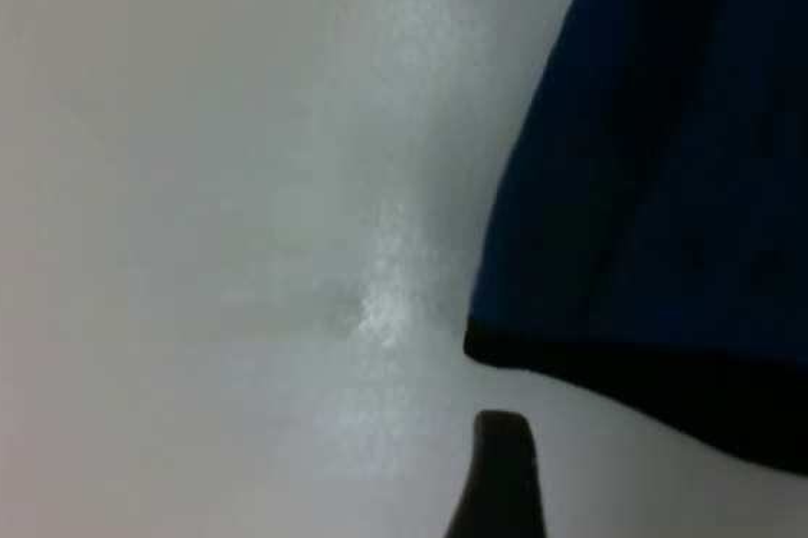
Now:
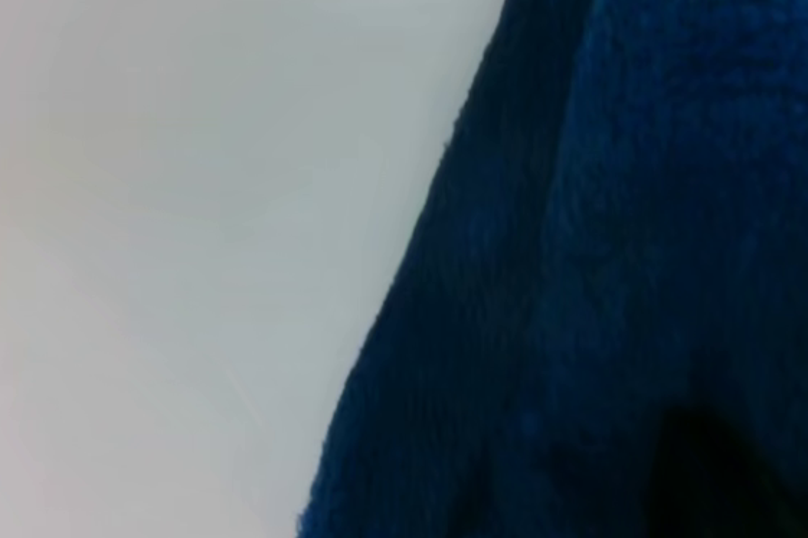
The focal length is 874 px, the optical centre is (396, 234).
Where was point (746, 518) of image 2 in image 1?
on the gripper
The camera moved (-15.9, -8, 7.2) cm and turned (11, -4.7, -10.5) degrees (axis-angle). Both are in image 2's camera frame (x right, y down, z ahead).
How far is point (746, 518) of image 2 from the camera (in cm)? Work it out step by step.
Same point in image 1: it moves with the camera, so can't triangulate
Depth ≈ 9.4 cm
